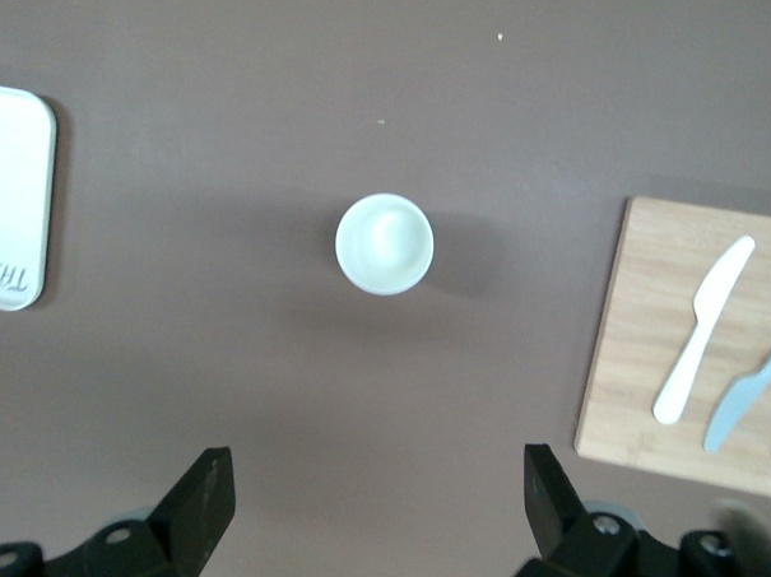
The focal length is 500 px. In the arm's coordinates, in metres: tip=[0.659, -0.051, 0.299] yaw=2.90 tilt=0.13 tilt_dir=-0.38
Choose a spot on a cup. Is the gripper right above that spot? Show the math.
Cup: pixel (384, 245)
Where the gripper would land: (438, 305)
Gap right in the picture ≈ -0.043 m
Gap up in the picture ≈ 0.058 m
Picture right, in the arm's axes = (cos(yaw), sin(yaw)) = (cos(2.90), sin(2.90)) = (-0.971, 0.239)
Picture up, in the arm's axes = (-sin(yaw), cos(yaw)) = (-0.239, -0.971)
Move = gap right · picture right + gap up · picture up = -0.043 · (-0.971, 0.239) + 0.058 · (-0.239, -0.971) = (0.028, -0.067) m
Goal = tip + move = (0.659, -0.051) + (0.028, -0.067) = (0.687, -0.118) m
Distance to move = √(0.028² + (-0.067)²) = 0.073 m
Lined up (within 0.02 m)? 0.073 ≥ 0.02, so no
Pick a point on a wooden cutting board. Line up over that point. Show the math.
Wooden cutting board: pixel (672, 242)
Where the gripper would land: (438, 305)
Gap right in the picture ≈ 0.202 m
Gap up in the picture ≈ 0.059 m
Picture right, in the arm's axes = (cos(yaw), sin(yaw)) = (cos(2.90), sin(2.90)) = (-0.971, 0.239)
Picture up, in the arm's axes = (-sin(yaw), cos(yaw)) = (-0.239, -0.971)
Move = gap right · picture right + gap up · picture up = 0.202 · (-0.971, 0.239) + 0.059 · (-0.239, -0.971) = (-0.210, -0.009) m
Goal = tip + move = (0.659, -0.051) + (-0.210, -0.009) = (0.449, -0.060) m
Distance to move = √((-0.210)² + (-0.009)²) = 0.210 m
Lined up to begin with (within 0.02 m)? 0.210 ≥ 0.02, so no
